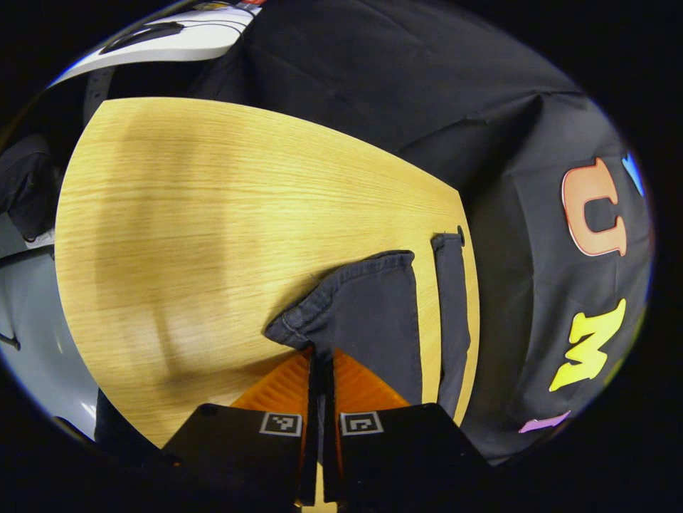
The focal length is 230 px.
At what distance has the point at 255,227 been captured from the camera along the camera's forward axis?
139mm

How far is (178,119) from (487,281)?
769 mm

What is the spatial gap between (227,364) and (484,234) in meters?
0.70

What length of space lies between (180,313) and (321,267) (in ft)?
0.35

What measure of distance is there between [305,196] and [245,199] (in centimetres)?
5.2

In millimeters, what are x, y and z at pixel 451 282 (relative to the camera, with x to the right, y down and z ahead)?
(196, 51, 369)

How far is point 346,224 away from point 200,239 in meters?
0.12

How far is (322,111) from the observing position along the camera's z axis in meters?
0.59

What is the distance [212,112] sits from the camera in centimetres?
11.9

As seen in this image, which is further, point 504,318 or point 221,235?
point 504,318

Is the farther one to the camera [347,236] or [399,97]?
[399,97]

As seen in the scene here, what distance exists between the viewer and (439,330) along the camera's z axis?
0.33 m

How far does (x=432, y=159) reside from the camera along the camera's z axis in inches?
25.95

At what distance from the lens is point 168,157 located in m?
0.10

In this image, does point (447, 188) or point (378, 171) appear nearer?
point (378, 171)

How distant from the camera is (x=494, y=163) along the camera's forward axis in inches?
20.42

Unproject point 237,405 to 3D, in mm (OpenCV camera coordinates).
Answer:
(-44, 73, 71)

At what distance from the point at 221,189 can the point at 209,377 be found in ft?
0.43

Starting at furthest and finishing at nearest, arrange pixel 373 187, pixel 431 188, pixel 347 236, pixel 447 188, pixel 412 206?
pixel 447 188 > pixel 431 188 > pixel 412 206 > pixel 373 187 > pixel 347 236

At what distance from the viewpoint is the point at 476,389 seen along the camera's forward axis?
0.60 m

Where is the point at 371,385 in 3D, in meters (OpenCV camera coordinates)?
(0.016, 0.073, 0.097)

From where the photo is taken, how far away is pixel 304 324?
0.15 meters

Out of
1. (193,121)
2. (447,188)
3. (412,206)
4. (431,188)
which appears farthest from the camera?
(447,188)
